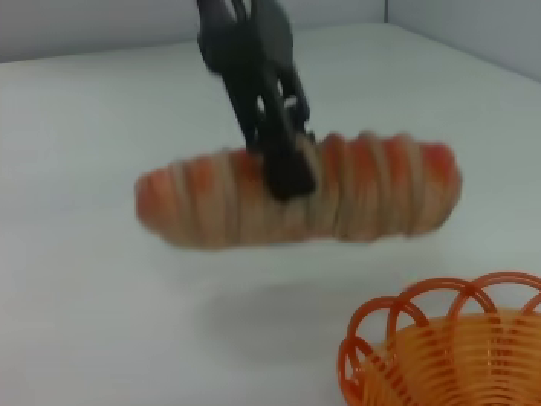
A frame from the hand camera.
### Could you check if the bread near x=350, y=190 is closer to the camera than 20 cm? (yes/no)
no

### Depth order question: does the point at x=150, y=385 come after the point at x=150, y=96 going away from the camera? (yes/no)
no

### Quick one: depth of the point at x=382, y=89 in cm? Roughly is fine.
77 cm

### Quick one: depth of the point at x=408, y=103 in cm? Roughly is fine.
74 cm

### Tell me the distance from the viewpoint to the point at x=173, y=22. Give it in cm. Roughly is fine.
94 cm

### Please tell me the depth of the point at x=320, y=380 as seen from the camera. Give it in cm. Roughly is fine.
38 cm

